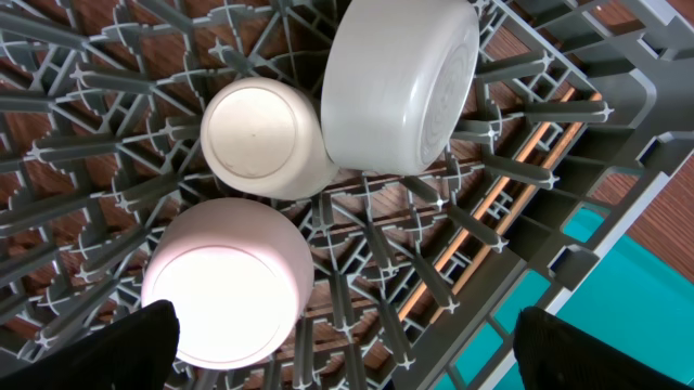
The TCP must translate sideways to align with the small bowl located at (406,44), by 2.7 cm right.
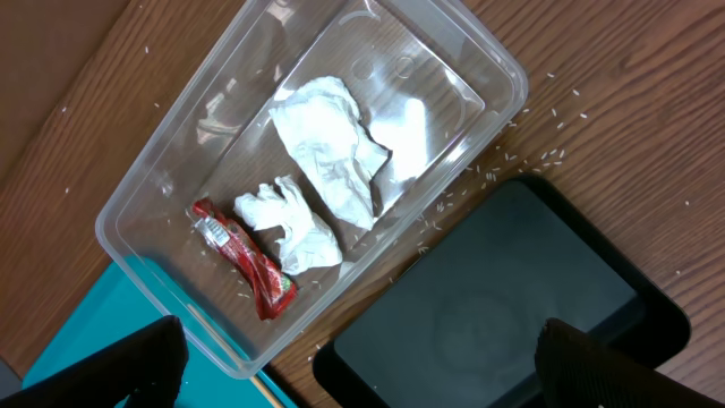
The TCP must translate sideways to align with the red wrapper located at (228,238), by 13.2 cm left.
